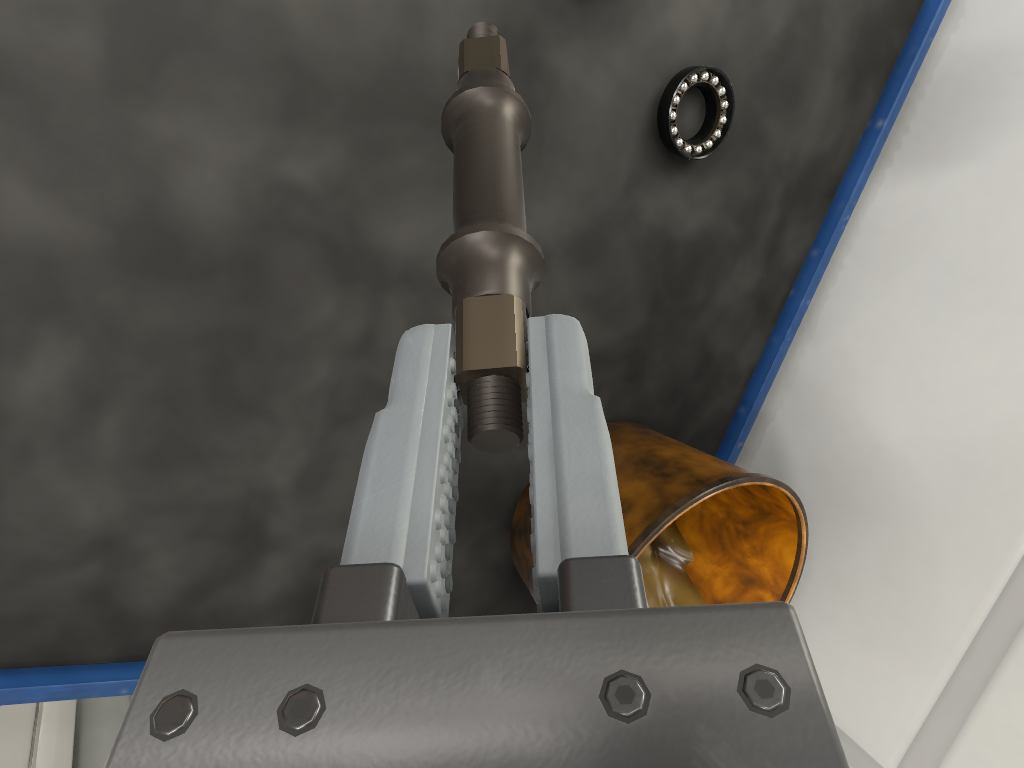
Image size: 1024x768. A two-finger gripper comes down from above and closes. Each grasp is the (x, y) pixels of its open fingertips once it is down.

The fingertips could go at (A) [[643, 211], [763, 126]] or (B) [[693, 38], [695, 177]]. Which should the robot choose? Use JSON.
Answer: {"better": "B", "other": "slips"}

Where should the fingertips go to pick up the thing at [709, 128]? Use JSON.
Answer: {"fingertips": [[680, 181], [699, 39]]}

